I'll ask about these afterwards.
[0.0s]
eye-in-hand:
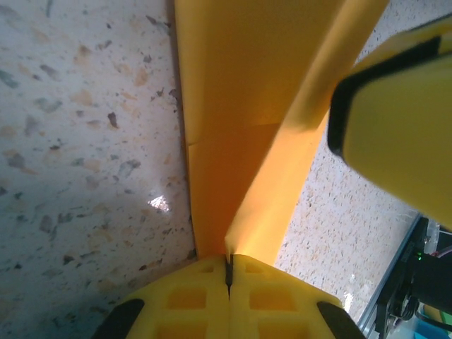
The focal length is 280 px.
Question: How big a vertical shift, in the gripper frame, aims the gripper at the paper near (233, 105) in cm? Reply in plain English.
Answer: The vertical component of the paper near (233, 105)'s offset from the gripper axis, in the wrist image, is 5.3 centimeters up.

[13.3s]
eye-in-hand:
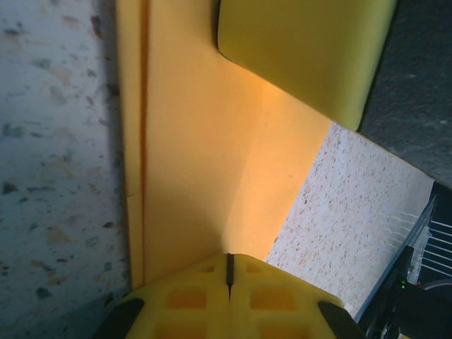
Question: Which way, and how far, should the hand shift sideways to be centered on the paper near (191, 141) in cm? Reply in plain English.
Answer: Measured left/right from the fingertips, the paper near (191, 141) sits 1.0 centimeters to the left.

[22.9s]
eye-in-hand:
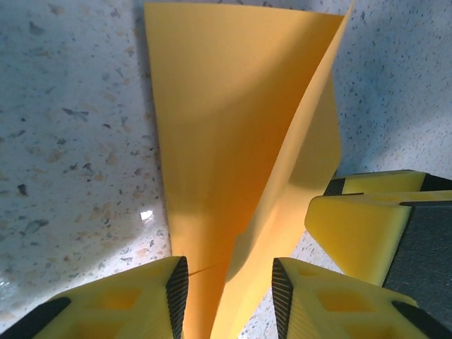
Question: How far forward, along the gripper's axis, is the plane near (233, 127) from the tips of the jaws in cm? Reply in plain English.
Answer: Counting only the direction the gripper points, the plane near (233, 127) is ahead of the jaw tips by 4.3 centimeters.

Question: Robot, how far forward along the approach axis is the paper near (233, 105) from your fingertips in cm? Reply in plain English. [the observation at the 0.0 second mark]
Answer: In the gripper's forward direction, the gap from the tips to the paper near (233, 105) measures 1.4 centimeters.

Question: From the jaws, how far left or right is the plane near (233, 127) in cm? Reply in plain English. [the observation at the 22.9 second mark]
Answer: Relative to the jaws, the side-to-side position of the plane near (233, 127) is 0.1 centimeters to the right.

